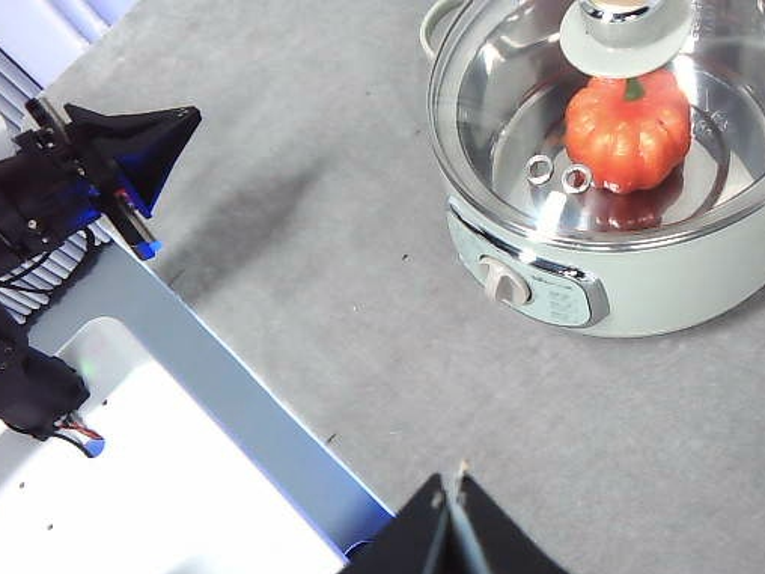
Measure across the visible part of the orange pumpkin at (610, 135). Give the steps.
Physical span ≈ 7.8 cm
Opposite edges: (563, 141), (690, 125)
Apparent span = √((690 - 563)² + (141 - 125)²) = 128 px
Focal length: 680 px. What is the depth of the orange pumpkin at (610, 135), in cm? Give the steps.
Depth = focal length × physical span / apparent span = 680 × 7.8 / 128 = 41.4 cm
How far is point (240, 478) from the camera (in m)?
0.512
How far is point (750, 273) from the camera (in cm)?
40.9
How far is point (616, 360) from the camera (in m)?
0.477
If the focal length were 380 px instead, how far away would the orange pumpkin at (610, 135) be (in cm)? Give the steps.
Depth = focal length × physical span / apparent span = 380 × 7.8 / 128 = 23.2 cm
